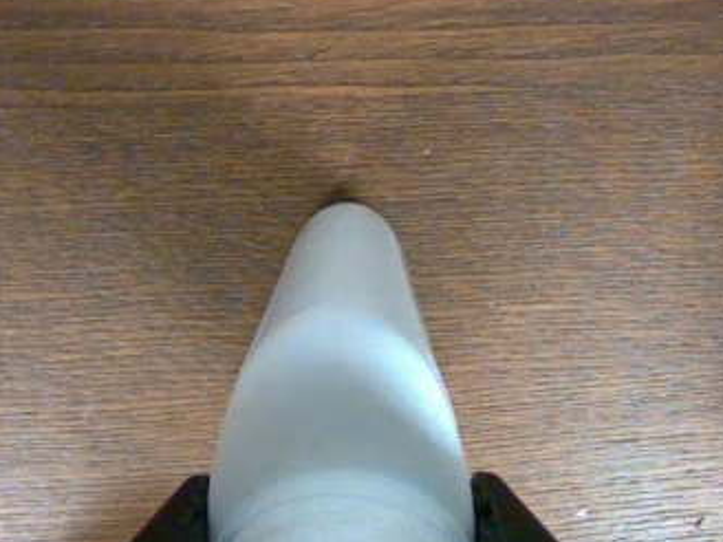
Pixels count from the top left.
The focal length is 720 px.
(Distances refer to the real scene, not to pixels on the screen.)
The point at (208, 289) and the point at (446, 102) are 75 millimeters apart.
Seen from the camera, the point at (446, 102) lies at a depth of 170 millimeters.
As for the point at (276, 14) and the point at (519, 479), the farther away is the point at (519, 479).
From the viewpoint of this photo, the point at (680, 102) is 170 millimeters away.
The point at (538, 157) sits 173 millimeters from the camera.
